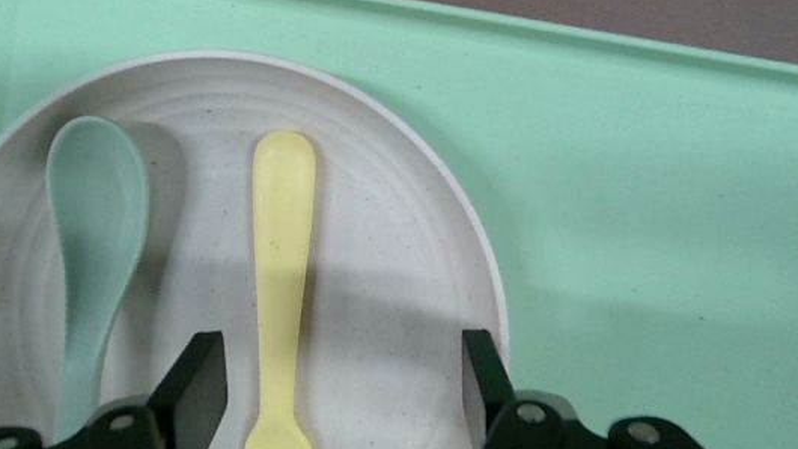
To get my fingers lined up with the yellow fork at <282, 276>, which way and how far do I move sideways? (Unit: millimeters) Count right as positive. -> -24
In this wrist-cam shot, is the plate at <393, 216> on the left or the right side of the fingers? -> right
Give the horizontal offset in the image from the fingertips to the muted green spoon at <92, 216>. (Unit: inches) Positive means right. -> -3.5
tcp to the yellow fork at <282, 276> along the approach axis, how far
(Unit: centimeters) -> 4.4
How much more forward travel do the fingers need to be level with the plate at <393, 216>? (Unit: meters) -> 0.052
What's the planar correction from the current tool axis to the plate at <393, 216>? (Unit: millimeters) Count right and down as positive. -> [16, -27]
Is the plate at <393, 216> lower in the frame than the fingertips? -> no
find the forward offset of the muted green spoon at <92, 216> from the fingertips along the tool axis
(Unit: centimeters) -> 4.3
